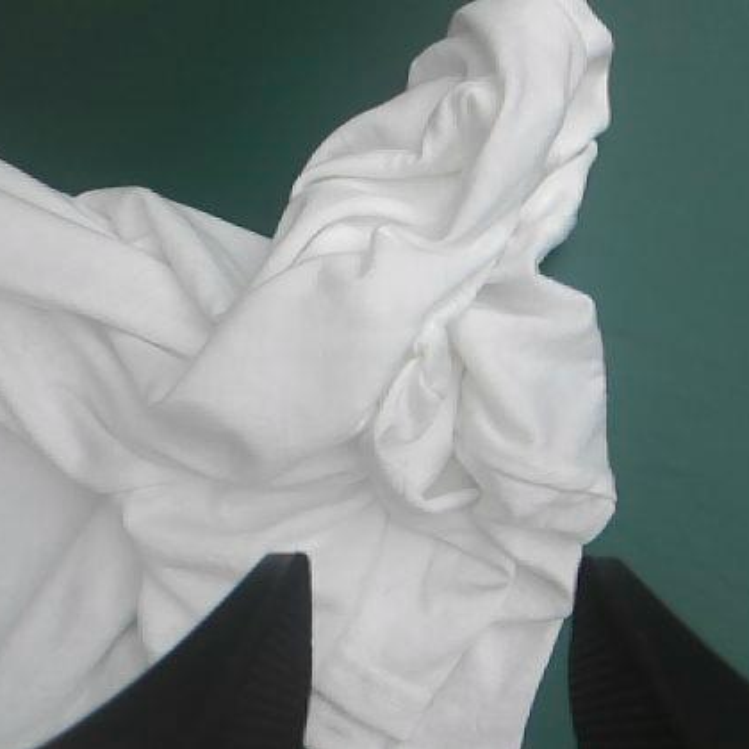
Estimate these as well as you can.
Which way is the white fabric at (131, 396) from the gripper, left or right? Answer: left
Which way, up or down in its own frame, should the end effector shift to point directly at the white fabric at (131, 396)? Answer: down
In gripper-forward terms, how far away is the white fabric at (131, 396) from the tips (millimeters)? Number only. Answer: 187
